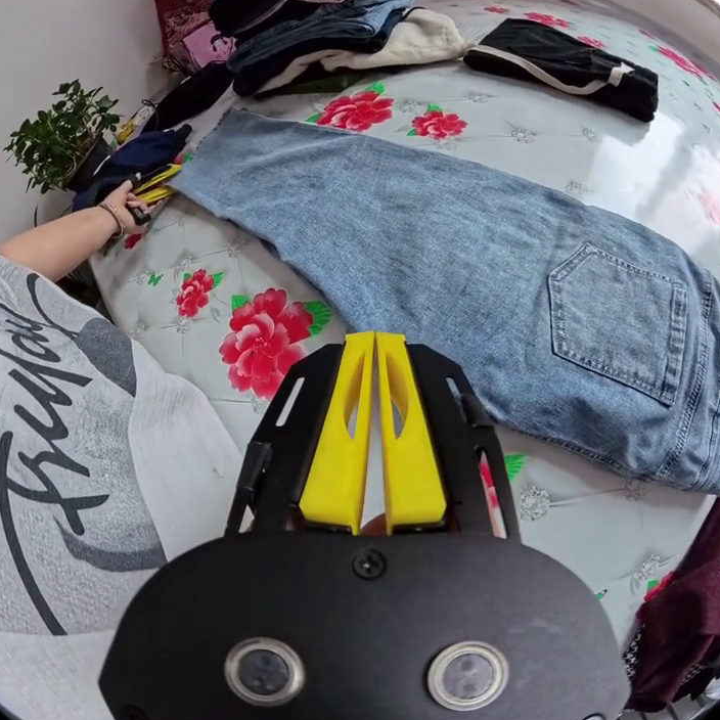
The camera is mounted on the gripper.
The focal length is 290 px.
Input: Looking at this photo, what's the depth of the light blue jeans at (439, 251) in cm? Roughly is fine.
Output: 36 centimetres.
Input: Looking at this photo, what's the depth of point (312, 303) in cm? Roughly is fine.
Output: 41 centimetres.
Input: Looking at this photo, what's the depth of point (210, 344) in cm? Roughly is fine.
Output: 44 centimetres.
